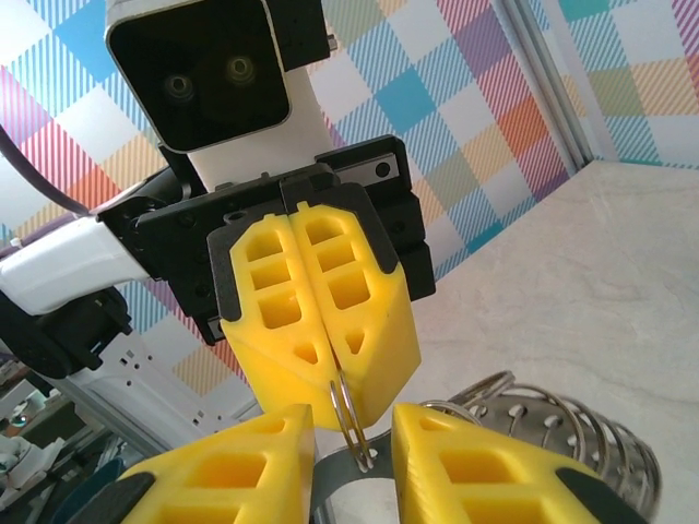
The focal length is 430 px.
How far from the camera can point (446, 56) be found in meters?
0.753

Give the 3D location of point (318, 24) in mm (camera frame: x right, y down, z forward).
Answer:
(-8, -70, 126)

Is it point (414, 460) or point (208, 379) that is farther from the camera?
point (208, 379)

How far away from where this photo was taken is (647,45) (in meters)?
0.595

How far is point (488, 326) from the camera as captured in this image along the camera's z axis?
63.3 cm

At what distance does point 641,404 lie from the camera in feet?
1.380

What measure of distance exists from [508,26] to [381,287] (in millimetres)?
824

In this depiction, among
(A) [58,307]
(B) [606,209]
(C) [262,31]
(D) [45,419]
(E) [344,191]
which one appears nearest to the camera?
(C) [262,31]

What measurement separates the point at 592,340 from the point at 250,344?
522 mm

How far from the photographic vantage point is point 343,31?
2.302ft

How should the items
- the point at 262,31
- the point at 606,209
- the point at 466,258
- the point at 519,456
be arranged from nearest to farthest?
the point at 519,456 < the point at 262,31 < the point at 606,209 < the point at 466,258

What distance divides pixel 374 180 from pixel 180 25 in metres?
0.084

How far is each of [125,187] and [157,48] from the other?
673 mm

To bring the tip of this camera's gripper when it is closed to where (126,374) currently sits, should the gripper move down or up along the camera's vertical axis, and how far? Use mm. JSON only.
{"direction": "down", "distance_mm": 79}

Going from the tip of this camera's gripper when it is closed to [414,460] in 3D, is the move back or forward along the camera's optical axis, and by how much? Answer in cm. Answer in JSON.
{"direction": "back", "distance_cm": 2.6}

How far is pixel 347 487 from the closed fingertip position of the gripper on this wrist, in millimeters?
529

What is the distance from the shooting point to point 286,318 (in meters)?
0.114

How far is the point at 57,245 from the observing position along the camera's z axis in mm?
315

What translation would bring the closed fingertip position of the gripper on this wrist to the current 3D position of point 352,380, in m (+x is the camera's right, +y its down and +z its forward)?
(0.000, -0.009, 0.003)

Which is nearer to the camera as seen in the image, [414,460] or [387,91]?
[414,460]

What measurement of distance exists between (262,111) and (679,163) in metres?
0.782

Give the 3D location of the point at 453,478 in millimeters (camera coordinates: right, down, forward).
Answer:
(19, 37, 73)

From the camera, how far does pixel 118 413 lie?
448mm

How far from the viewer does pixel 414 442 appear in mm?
72

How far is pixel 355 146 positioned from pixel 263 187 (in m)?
0.040

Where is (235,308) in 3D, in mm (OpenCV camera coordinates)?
(-28, 12, 112)

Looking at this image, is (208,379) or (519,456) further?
(208,379)
